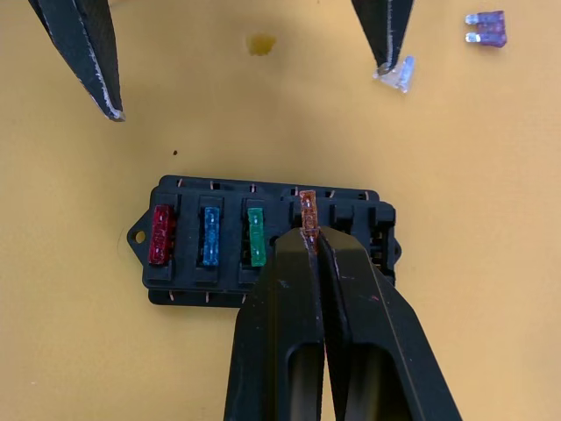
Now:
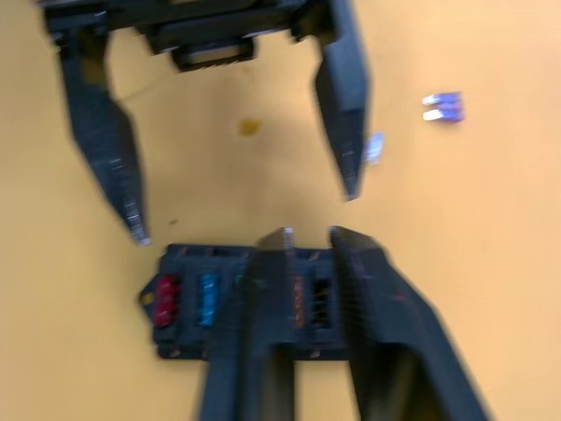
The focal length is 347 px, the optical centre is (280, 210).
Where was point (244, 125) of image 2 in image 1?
[257, 42]
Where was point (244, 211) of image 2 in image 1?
[252, 142]
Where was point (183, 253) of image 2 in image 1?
[180, 185]
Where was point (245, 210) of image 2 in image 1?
[253, 141]
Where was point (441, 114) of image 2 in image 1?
[483, 38]
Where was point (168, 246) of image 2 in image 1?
[163, 178]
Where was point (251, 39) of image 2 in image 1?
out of view
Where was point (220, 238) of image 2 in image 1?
[223, 171]
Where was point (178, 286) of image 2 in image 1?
[174, 221]
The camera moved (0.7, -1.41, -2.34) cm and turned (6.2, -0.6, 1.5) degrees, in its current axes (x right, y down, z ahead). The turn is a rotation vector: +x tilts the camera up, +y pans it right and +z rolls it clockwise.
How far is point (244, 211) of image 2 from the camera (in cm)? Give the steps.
In image 1: (252, 142)
Lens distortion: small
Without the rotation = (252, 142) rotated by (-6.2, 0.6, -1.5) degrees = (255, 181)
Shift in y = 181 − 211 = -30 px
Pixels from centre = 181 − 210 = -29 px
Depth = (focal length × move down − pixels from centre × move ahead) / shift = (347 × (-1.41) − (-29) × (-2.34)) / (-30) = (-489.27 − 67.86) / (-30) = -557.13 / (-30) = 18.6 cm
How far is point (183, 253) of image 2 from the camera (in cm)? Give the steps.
In image 1: (180, 185)
Lens distortion: small
Without the rotation = (180, 185) rotated by (-6.2, 0.6, -1.5) degrees = (184, 225)
Shift in y = 225 − 253 = -28 px
Pixels from centre = 225 − 210 = 15 px
Depth = (focal length × move down − pixels from centre × move ahead) / shift = (347 × (-1.41) − 15 × (-2.34)) / (-28) = (-489.27 − (-35.1)) / (-28) = -454.17 / (-28) = 16.2 cm
